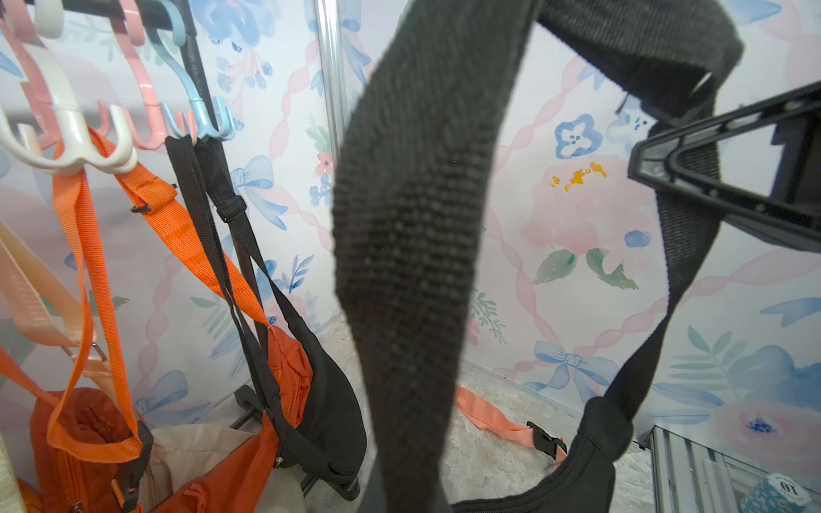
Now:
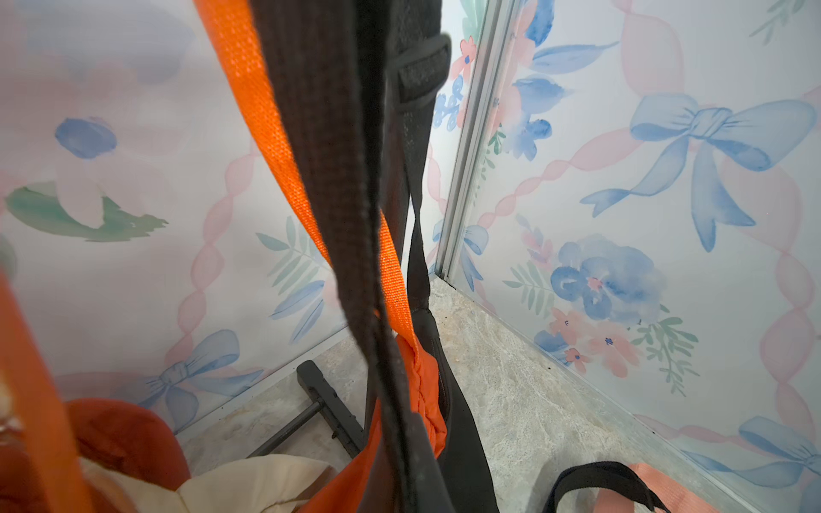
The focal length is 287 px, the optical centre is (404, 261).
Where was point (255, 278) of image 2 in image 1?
[193, 329]
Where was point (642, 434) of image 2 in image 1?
[486, 377]
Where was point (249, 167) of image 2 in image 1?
hidden
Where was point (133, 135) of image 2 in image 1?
[107, 253]
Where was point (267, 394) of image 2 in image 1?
[212, 416]
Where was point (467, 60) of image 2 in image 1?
[326, 163]
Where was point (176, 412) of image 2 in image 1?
hidden
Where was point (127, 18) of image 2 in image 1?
[104, 198]
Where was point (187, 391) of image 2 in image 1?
[149, 423]
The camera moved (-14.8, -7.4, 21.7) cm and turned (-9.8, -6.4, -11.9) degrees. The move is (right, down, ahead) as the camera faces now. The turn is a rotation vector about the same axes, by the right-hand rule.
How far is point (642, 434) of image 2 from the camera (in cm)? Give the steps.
In image 1: (486, 377)
Lens distortion: small, but non-square pixels can throw off triangulation
Estimated depth ≈ 43.0 cm
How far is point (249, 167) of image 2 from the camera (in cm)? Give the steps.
In image 1: hidden, so can't triangulate
Estimated depth ≈ 29.8 cm
